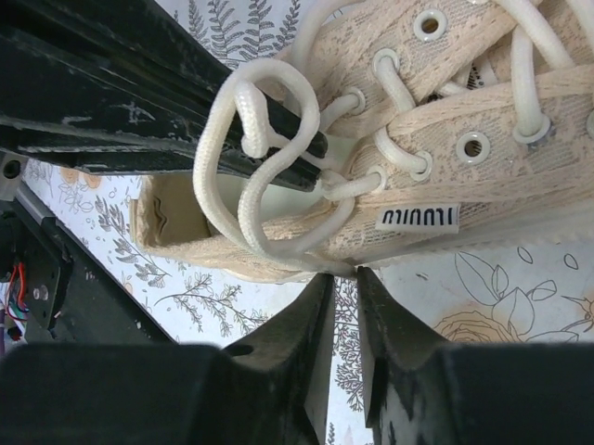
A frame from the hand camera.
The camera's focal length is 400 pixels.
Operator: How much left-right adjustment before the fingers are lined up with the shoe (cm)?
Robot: 4.7 centimetres right
